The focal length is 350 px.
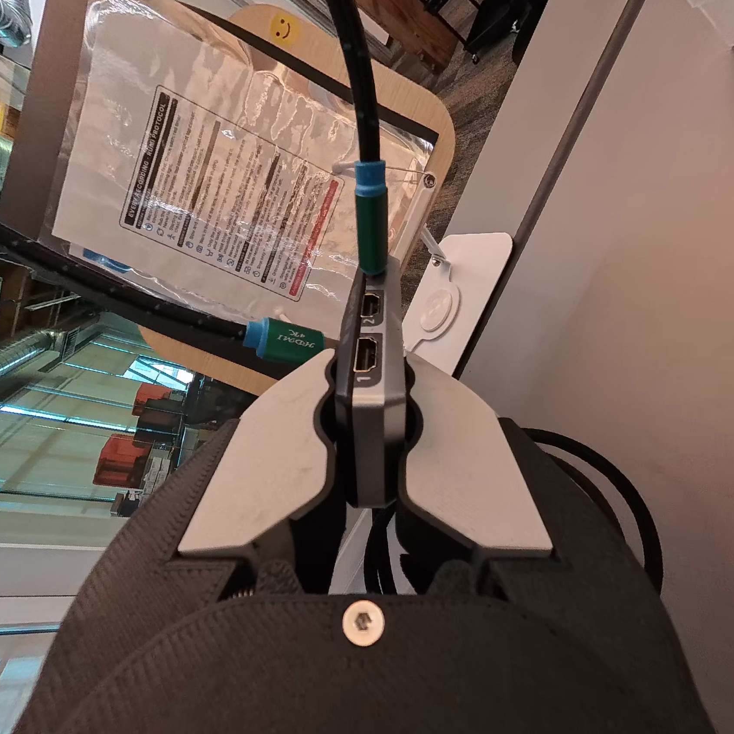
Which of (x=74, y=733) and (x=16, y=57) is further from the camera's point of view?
(x=16, y=57)

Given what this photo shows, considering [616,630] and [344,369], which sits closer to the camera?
[616,630]

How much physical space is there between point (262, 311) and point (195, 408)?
3.43 metres

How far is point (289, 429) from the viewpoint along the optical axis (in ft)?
0.30

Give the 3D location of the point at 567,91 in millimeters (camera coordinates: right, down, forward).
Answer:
(233, -317, 414)

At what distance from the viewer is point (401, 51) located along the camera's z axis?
3.65 meters

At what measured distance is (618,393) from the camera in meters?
0.26

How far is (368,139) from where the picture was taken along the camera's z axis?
103 millimetres

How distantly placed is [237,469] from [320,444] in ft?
0.06

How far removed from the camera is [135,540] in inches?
2.53

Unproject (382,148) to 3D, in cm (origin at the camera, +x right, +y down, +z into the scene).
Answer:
(1.5, -20.5, 34.1)

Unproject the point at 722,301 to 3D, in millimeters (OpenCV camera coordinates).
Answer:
(234, -42, 226)

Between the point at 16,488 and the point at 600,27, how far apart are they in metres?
4.86

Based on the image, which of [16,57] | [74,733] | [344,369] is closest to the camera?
[74,733]

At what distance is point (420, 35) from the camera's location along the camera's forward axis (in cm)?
240.9

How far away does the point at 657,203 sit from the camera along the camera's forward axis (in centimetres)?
28.3

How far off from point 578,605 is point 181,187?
40.8 centimetres

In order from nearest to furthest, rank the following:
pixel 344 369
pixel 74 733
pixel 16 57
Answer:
1. pixel 74 733
2. pixel 344 369
3. pixel 16 57

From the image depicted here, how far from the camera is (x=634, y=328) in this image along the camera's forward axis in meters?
0.27

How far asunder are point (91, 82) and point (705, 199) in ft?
1.65

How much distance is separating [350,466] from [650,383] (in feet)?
0.86

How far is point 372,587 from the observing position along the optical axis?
0.763ft
